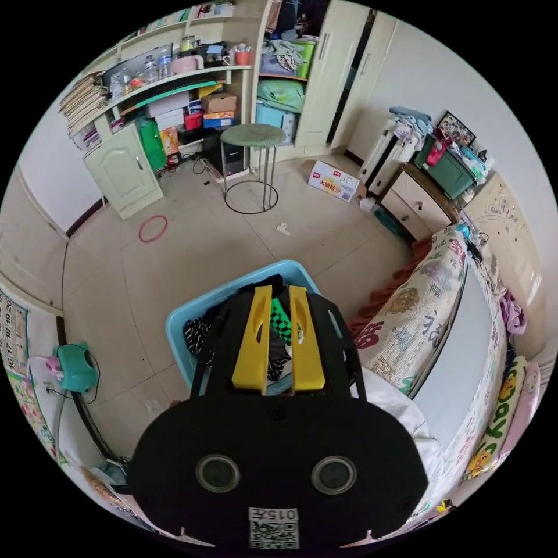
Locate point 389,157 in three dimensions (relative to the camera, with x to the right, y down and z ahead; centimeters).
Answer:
(91.3, -108.7, 94.6)

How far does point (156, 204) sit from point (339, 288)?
161.1 cm

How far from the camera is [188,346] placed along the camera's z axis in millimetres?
579

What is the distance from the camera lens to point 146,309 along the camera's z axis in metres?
0.77

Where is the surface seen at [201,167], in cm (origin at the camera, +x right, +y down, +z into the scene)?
(-80.2, -117.7, 127.0)

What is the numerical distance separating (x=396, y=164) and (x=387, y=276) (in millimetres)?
980

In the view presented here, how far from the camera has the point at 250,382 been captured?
0.201 ft

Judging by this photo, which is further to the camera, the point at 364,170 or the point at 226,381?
the point at 364,170

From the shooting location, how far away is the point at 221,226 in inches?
40.52

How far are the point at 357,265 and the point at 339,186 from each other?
0.73 m

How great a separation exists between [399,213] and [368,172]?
485 mm

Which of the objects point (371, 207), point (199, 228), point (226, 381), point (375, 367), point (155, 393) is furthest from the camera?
point (371, 207)

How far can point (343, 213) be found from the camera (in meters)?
1.22

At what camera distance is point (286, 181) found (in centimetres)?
128.5

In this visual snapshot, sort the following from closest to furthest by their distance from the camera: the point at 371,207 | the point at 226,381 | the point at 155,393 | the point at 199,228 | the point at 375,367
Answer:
the point at 226,381 → the point at 375,367 → the point at 155,393 → the point at 199,228 → the point at 371,207

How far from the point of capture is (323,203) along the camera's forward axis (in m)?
1.23

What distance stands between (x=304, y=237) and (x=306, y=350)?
106.8 centimetres

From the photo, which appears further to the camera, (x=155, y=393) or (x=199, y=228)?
(x=199, y=228)

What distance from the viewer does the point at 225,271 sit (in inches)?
36.16

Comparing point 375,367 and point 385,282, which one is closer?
point 375,367

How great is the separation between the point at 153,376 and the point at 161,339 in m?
0.22

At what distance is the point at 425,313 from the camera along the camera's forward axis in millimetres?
443

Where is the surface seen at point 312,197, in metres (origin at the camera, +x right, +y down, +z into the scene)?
(0.255, -0.734, 1.240)
